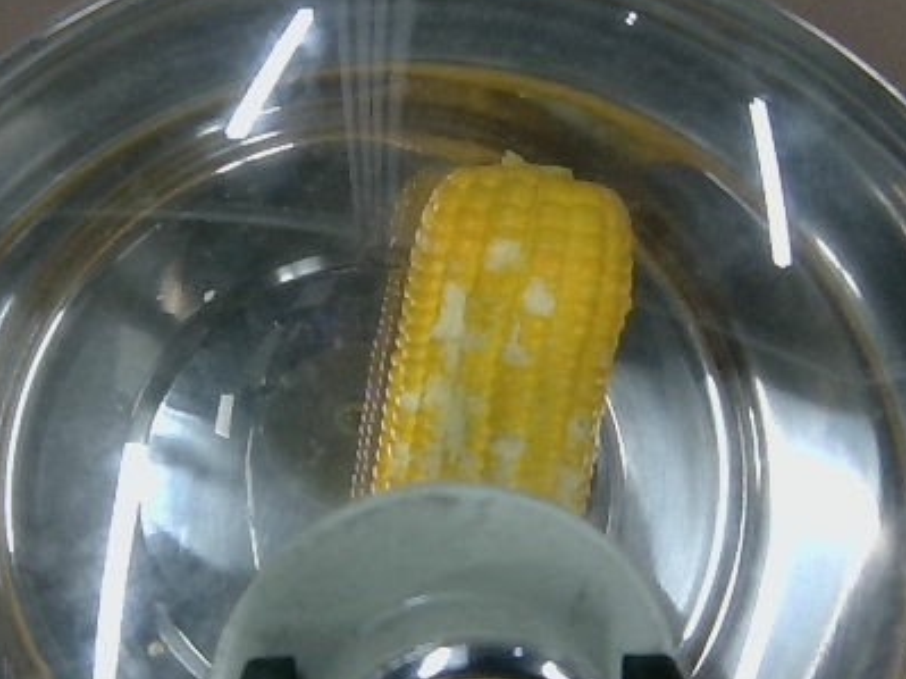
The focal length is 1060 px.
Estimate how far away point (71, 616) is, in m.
0.258
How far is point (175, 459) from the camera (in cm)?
28.0
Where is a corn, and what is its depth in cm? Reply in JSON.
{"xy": [518, 278], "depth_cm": 22.0}
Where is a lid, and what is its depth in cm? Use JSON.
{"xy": [60, 384], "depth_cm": 25.0}
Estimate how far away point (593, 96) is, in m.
0.197
